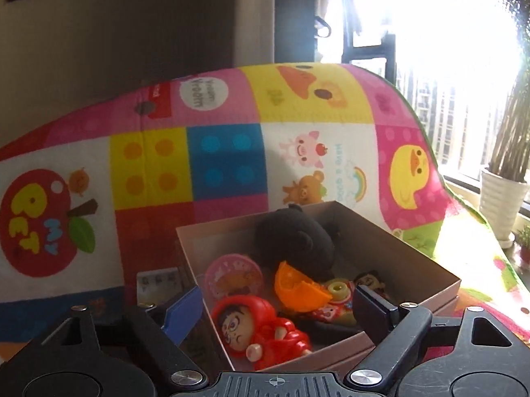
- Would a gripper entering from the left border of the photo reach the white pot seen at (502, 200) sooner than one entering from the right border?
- no
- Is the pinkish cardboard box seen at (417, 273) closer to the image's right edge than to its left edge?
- yes
